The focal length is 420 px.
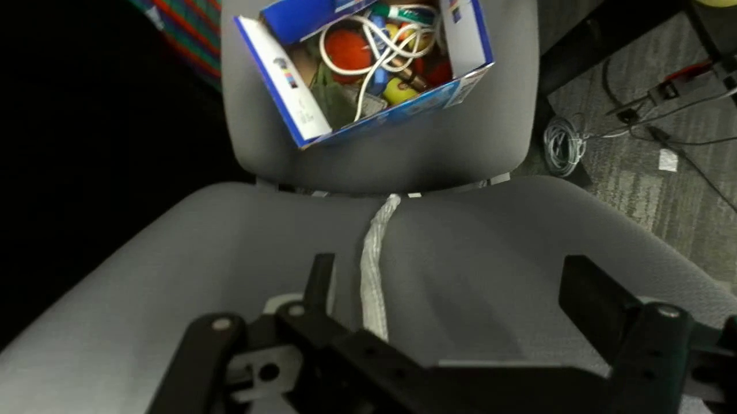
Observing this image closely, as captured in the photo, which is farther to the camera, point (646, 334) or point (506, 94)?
point (506, 94)

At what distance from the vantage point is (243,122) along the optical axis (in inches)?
27.11

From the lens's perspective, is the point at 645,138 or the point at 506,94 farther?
the point at 645,138

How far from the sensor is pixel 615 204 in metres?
1.221

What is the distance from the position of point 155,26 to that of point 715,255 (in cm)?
149.9

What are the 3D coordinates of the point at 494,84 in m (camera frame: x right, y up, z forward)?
(0.200, 0.200, 0.677)

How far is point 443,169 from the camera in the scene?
70.7 cm

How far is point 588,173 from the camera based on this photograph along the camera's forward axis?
4.007 feet

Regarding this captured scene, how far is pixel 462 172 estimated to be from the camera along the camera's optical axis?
71.3 centimetres

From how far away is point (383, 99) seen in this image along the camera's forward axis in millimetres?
680

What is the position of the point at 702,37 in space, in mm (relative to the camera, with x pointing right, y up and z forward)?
(365, 189, 465)

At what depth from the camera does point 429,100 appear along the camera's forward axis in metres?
0.538

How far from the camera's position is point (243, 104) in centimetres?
68.6

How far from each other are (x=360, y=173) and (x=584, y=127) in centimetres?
81.8

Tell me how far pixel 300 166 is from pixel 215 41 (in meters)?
0.338

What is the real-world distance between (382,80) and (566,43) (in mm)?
434

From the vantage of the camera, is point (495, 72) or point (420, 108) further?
point (495, 72)

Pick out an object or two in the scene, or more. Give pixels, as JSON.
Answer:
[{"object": "rope", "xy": [372, 270]}]
